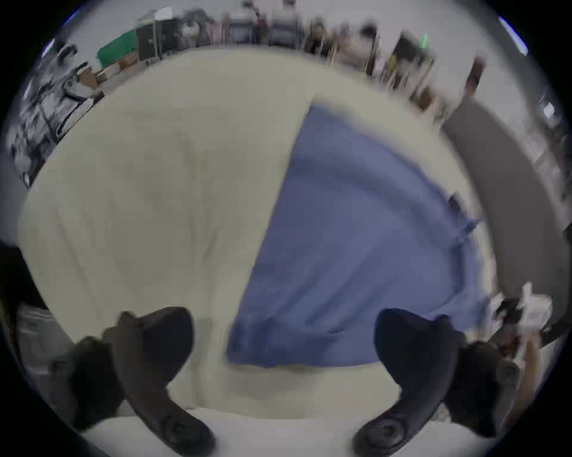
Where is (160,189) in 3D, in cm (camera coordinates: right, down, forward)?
(-17.8, -5.6, 19.2)

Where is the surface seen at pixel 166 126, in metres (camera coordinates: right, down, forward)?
(-0.243, -0.209, 0.243)

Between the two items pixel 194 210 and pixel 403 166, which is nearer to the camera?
pixel 194 210

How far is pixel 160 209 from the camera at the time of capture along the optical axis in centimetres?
18.3

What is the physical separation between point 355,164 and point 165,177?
12.75 inches

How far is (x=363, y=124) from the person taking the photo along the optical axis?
36.4 centimetres

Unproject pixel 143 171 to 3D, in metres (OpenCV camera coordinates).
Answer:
(-0.228, -0.092, 0.197)

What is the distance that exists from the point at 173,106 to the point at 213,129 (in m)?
0.18

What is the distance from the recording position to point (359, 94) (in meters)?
0.49

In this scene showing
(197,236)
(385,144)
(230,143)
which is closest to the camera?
(197,236)

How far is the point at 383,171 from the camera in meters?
0.30

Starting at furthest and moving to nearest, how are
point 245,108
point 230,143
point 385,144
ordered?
1. point 385,144
2. point 245,108
3. point 230,143

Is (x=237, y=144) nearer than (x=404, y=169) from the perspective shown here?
Yes

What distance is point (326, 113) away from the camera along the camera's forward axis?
34.1 cm

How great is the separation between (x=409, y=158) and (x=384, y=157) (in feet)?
0.42

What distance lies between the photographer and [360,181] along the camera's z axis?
28.3 cm

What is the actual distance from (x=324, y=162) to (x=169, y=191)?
249mm

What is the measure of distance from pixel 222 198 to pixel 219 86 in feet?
1.26

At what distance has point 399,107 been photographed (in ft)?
1.91

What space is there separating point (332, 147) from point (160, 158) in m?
0.31

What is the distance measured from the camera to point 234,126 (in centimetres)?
26.4

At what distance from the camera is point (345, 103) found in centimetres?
40.3

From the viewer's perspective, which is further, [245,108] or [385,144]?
[385,144]
